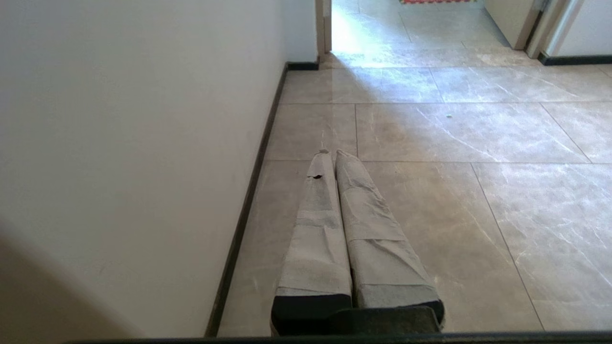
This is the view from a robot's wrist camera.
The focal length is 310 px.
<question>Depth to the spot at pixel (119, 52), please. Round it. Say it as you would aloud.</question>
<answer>Sixteen inches.</answer>
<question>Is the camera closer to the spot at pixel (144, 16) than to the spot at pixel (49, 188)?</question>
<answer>Nope.</answer>
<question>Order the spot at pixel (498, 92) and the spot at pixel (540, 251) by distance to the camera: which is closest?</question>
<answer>The spot at pixel (540, 251).</answer>
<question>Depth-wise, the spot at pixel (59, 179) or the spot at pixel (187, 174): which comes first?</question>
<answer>The spot at pixel (59, 179).</answer>
